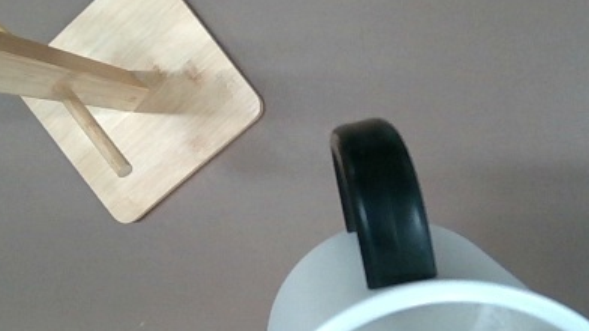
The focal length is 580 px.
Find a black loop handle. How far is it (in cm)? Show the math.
Position in the image: (383, 206)
Opposite edges: (364, 121), (399, 281)
Size in the image = sqrt((399 - 364)^2 + (281 - 121)^2) = 164 px
True size ≈ 4.0 cm
Distance = focal length * true size / size in the image = 580 * 4.0 / 164 = 14.1 cm
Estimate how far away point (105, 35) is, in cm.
47.9
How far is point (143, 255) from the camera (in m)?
0.51
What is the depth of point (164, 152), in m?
0.48
